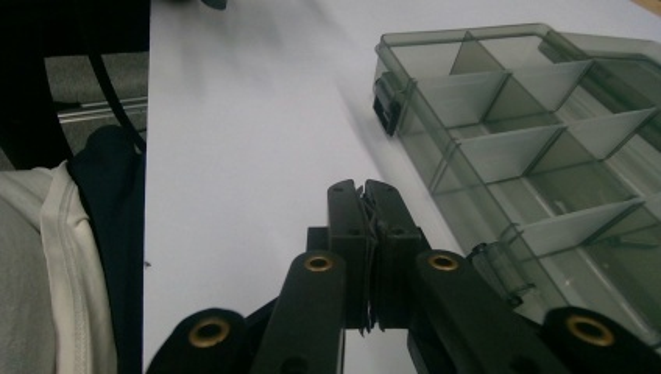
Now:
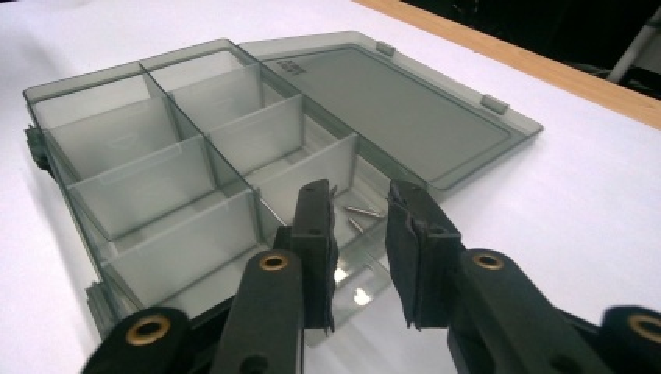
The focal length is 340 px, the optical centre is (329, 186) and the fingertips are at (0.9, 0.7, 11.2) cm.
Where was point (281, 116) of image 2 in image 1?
[615, 127]
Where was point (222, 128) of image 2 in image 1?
[577, 123]
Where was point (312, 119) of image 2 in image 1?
[645, 141]
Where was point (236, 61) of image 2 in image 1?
[541, 49]
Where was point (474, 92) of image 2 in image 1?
out of view
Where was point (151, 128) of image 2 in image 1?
[477, 98]
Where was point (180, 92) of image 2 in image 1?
[517, 72]
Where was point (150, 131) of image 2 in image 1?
[475, 100]
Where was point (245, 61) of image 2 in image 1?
[567, 53]
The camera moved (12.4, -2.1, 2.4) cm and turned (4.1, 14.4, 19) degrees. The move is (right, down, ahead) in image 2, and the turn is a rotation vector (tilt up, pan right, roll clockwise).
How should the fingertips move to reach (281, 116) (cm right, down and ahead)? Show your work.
Match in image 1: (615, 127)
Lens distortion: small
Without the rotation = (615, 127) rotated by (-4.1, -14.4, -19) degrees = (467, 95)
Disparity in x = 467 - 281 = 186 px
Pixels from centre = 467 - 329 = 138 px
Depth = (focal length * move right - pixels from centre * move ahead) / disparity = (340 * 12.4 - 138 * 2.4) / 186 = (4216 - 331.2) / 186 = 3884.8 / 186 = 20.9 cm
Right of the camera = (x - centre x) * depth / focal length = (281 - 329) * 20.9 / 340 = -3.0 cm
Down from the camera = (y - centre y) * depth / focal length = (116 - 186) * 20.9 / 340 = -4.3 cm
Offset = (right, down, depth) - fingertips = (-3.0, -4.3, 20.9) - (0.9, 0.7, 11.2) = (-3.9, -5.0, 9.7) cm
Would closing now pinch that exact spot? no
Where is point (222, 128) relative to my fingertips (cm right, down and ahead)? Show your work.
Match in image 1: (577, 123)
Lens distortion: small
Without the rotation = (577, 123) rotated by (-4.1, -14.4, -19) degrees = (439, 100)
Disparity in x = 439 - 222 = 217 px
Pixels from centre = 439 - 329 = 110 px
Depth = (focal length * move right - pixels from centre * move ahead) / disparity = (340 * 12.4 - 110 * 2.4) / 217 = (4216 - 264) / 217 = 3952 / 217 = 18.2 cm
Right of the camera = (x - centre x) * depth / focal length = (222 - 329) * 18.2 / 340 = -5.7 cm
Down from the camera = (y - centre y) * depth / focal length = (128 - 186) * 18.2 / 340 = -3.1 cm
Offset = (right, down, depth) - fingertips = (-5.7, -3.1, 18.2) - (0.9, 0.7, 11.2) = (-6.6, -3.8, 7.0) cm
Would closing now pinch that exact spot? no
